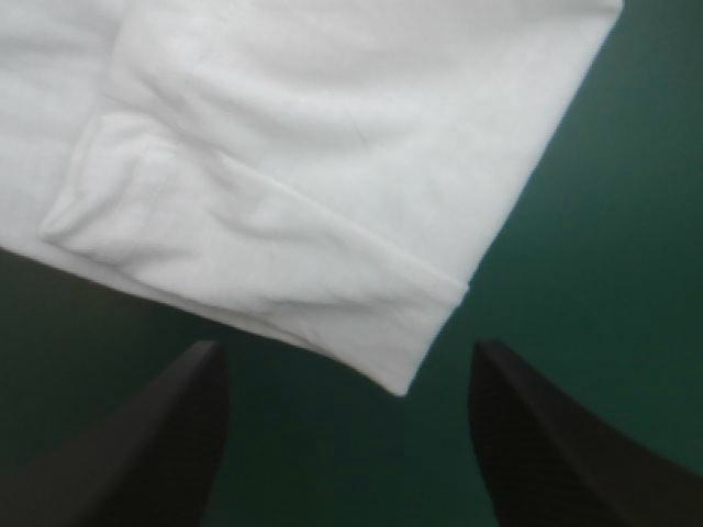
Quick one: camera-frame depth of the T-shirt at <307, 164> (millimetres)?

151 millimetres

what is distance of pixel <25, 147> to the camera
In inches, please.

5.8 inches

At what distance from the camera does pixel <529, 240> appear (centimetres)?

16.1 centimetres

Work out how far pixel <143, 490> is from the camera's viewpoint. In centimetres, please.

7.6 centimetres

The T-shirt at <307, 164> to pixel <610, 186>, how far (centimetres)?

8.7 centimetres

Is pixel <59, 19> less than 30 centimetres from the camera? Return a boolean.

true

